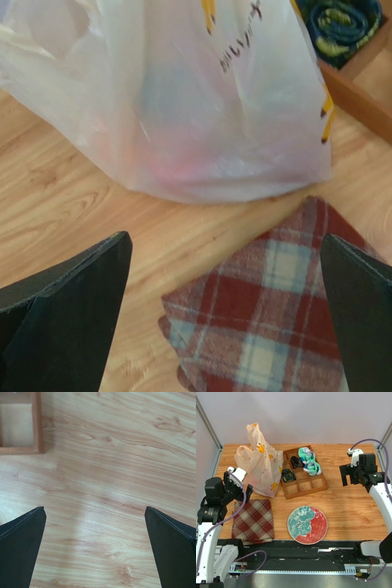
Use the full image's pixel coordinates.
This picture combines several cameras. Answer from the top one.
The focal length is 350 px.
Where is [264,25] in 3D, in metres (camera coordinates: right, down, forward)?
(0.049, -0.121, 0.247)

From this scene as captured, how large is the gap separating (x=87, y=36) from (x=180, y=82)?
0.08m

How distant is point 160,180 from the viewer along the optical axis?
1.188ft

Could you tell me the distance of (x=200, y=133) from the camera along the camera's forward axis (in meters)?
0.32

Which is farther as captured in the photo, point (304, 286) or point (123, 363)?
point (123, 363)

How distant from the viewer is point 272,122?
0.956 ft

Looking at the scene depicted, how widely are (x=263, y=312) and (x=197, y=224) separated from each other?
0.12m

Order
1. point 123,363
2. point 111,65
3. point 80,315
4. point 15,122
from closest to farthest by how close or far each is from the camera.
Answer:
point 80,315 < point 111,65 < point 123,363 < point 15,122

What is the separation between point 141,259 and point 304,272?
0.18 metres

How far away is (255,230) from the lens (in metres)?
0.38

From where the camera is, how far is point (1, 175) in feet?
1.62

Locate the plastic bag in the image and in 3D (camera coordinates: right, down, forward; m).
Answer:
[176,98], at (-0.016, -0.084, 0.308)

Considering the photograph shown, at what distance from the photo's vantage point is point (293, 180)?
13.13 inches

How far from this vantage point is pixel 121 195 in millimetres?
433

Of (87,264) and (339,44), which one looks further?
(339,44)

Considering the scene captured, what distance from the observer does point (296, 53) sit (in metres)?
0.26

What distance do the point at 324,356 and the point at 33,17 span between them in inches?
15.15

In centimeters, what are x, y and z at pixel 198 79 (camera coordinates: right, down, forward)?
(0.3, -9.5, 29.0)
